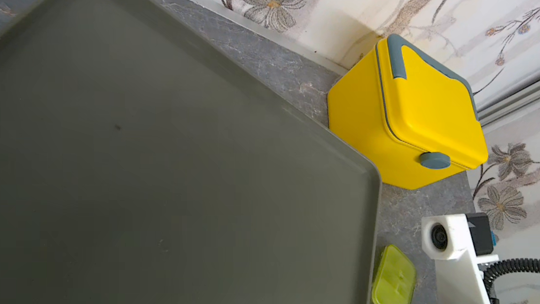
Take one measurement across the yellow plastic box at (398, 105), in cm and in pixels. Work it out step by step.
Real size ≈ 22.9 cm
Endpoints: (356, 64), (465, 169)
Size in the image = √((465 − 356)² + (169 − 64)²) = 151 px
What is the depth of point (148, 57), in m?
0.156
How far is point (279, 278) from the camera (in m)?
0.159
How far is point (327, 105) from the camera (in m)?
0.557
